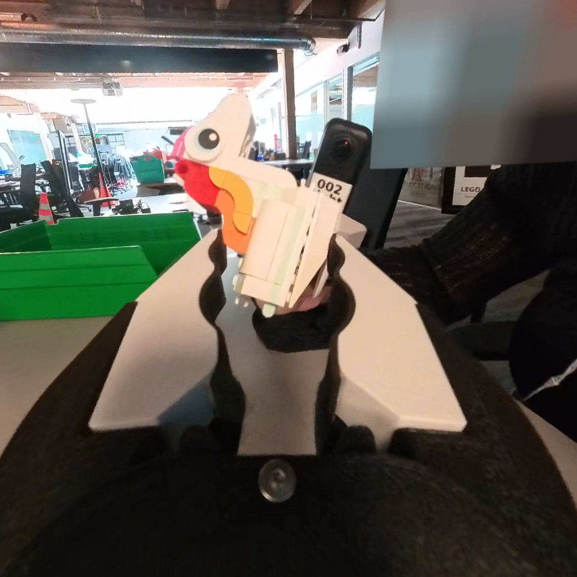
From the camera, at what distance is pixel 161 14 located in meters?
4.43

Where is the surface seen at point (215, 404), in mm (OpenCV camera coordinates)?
(-17, 26, 72)

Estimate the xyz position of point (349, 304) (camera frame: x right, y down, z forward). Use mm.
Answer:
(18, 4, 97)

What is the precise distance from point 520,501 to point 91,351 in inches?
3.63

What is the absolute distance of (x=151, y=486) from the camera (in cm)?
5.1

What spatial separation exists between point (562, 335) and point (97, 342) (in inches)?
12.96

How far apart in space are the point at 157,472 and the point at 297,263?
0.283 ft

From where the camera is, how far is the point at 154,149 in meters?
4.68

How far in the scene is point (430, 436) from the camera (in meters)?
0.06

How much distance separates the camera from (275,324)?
0.34 m

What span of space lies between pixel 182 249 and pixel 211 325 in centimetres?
53.3

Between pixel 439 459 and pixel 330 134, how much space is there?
27.2 centimetres

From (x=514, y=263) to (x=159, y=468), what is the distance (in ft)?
1.29

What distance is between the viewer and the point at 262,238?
0.405ft

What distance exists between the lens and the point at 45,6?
4148mm

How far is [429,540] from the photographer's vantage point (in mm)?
47

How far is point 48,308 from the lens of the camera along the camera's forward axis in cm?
41.6

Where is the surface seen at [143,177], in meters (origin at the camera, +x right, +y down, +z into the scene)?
(-1.777, -1.369, 3.643)
